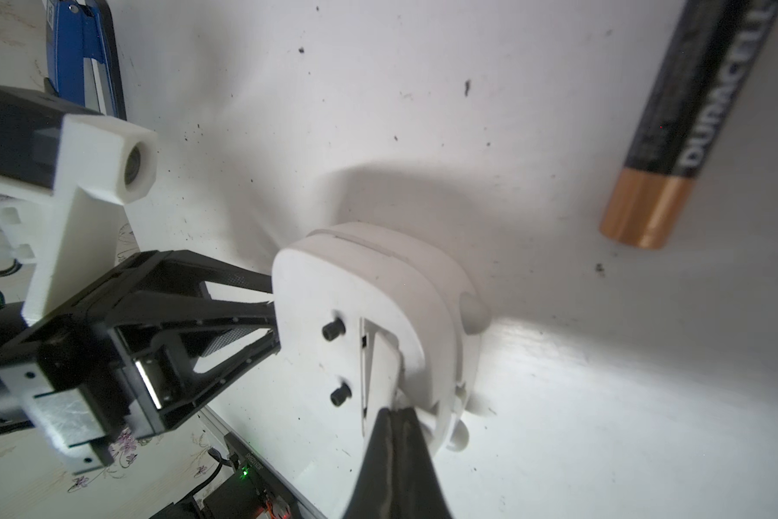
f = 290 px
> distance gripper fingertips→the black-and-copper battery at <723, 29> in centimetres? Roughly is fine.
roughly 12 cm
